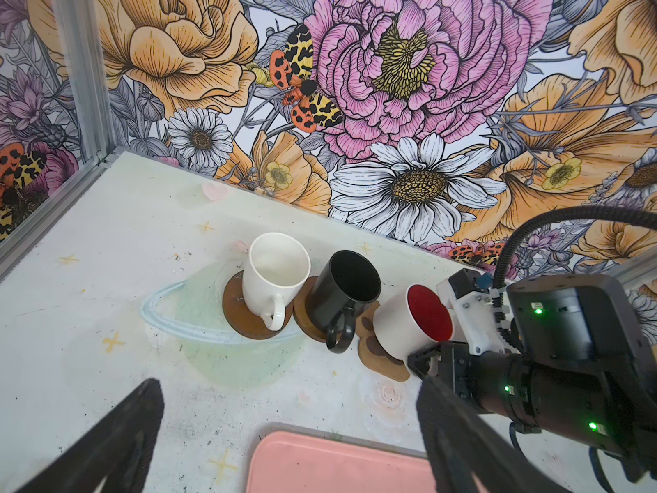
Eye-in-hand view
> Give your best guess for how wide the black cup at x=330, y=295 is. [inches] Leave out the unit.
3.0
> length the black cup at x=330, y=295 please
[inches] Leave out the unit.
4.7
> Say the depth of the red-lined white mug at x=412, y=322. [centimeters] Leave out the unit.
36.3
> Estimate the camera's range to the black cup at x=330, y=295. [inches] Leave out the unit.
14.9
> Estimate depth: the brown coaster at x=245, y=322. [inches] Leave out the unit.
15.7
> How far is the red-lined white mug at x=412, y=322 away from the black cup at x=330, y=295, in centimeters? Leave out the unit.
11.1
